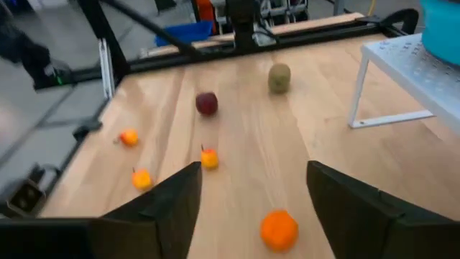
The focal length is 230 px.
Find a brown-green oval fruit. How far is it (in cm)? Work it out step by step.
Position in the image: (280, 71)
Edge pixels: (279, 63), (279, 93)
Size in the image = 93 - 63 = 30 px
Real size: about 6.0 cm
Distance from the camera = focal length * real size / size in the image = 230 * 6.0 / 30 = 46.0 cm
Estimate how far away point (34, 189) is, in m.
0.349
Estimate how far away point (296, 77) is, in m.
0.522
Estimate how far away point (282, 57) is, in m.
0.606
